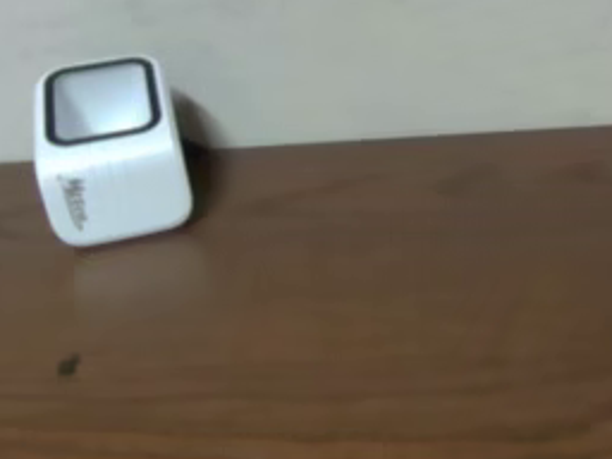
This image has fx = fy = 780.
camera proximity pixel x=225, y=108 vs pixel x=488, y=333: pixel x=488, y=333
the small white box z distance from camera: 50.4 centimetres
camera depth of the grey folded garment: not in frame
